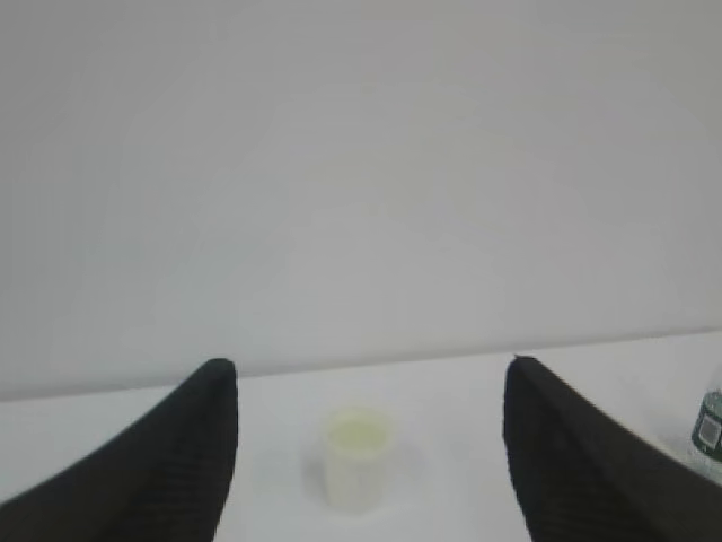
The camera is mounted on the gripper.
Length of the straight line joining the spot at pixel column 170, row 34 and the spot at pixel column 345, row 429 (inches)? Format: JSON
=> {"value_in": 16.3}
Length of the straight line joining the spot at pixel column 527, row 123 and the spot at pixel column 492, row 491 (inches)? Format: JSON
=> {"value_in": 15.6}
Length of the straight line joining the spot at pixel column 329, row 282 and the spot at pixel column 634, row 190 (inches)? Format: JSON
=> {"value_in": 15.8}
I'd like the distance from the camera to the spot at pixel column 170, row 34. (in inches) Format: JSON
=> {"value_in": 20.9}
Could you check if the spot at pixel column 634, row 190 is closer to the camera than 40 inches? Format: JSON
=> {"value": true}
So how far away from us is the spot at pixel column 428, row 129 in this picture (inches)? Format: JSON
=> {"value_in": 24.4}
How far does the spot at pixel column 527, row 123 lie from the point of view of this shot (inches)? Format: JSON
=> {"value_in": 25.1}
